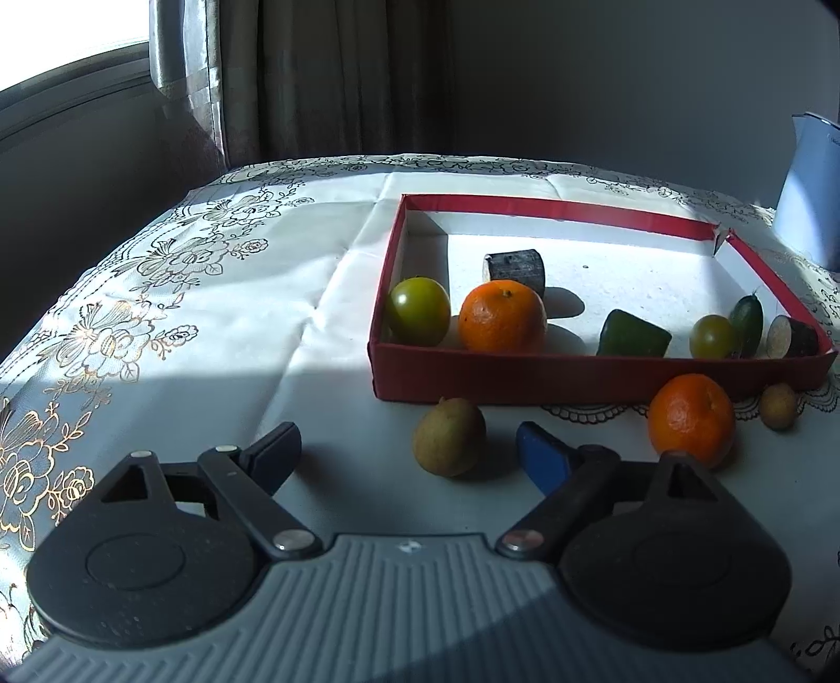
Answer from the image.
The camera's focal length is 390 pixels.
How do the tray near 663,269 and the red box near 407,373 compare, which is closer to the camera?
Answer:
the red box
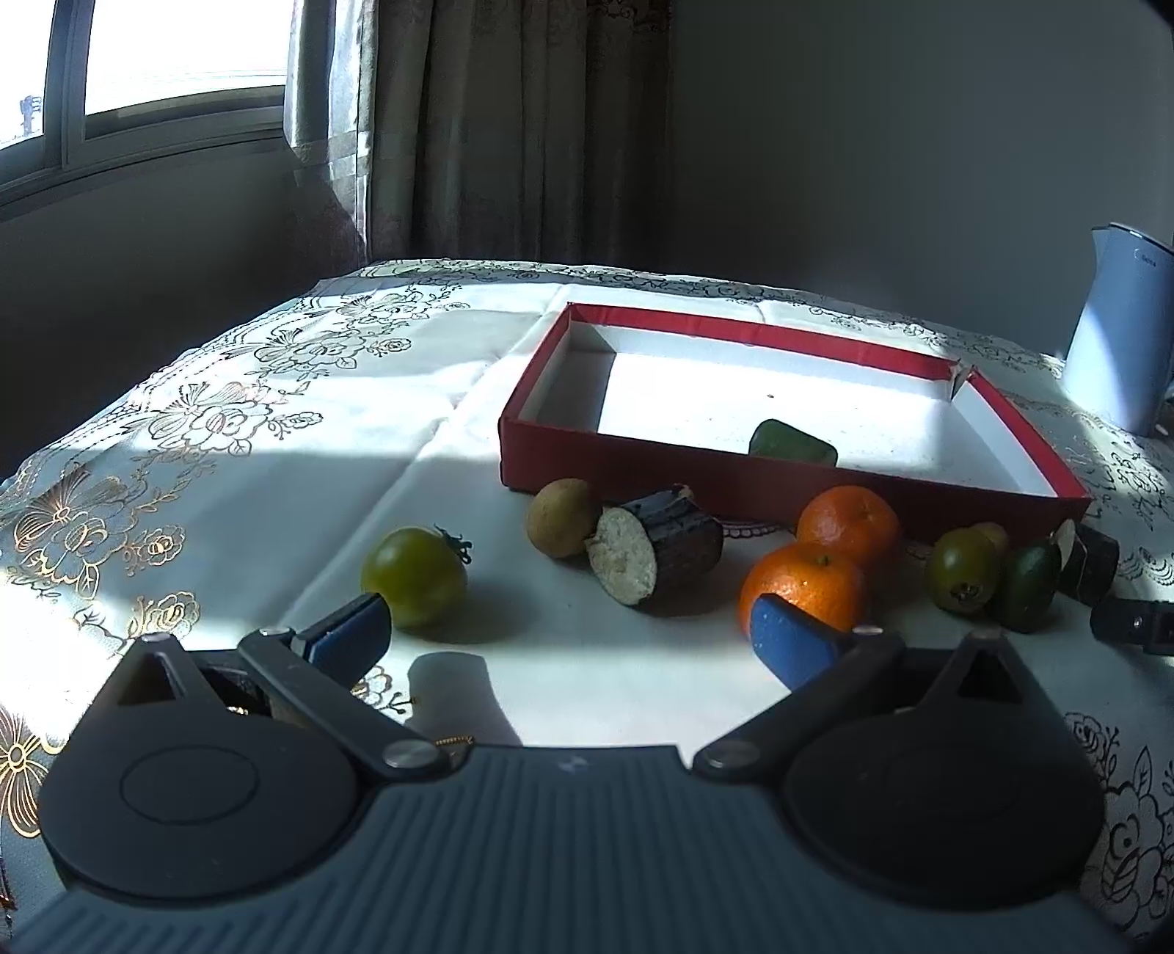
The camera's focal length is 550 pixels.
How do the orange near 813,577 and the shallow red box near 637,402 compare, which is closer to the camera?
Answer:
the orange
